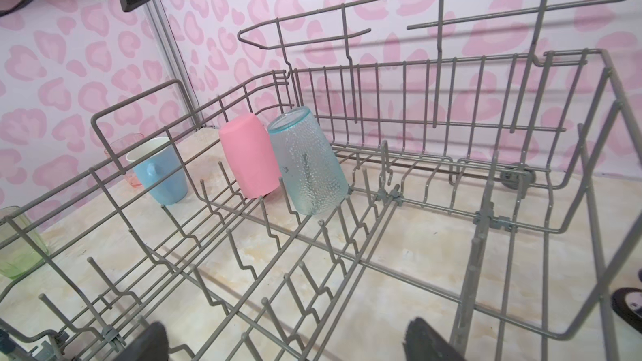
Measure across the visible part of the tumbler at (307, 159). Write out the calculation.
True size ≈ 6.6 cm
Edge pixels: (281, 172), (331, 149)
Size in pixels = √((331 - 281)² + (172 - 149)²) = 55 px
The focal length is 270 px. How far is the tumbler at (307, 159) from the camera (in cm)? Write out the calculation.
Distance = focal length · true size / size in pixels = 270 · 6.6 / 55 = 32.4 cm
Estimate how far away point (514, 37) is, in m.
0.37
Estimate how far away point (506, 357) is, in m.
0.23
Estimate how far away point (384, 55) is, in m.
0.47
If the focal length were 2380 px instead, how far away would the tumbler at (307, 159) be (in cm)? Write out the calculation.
Distance = focal length · true size / size in pixels = 2380 · 6.6 / 55 = 285.6 cm
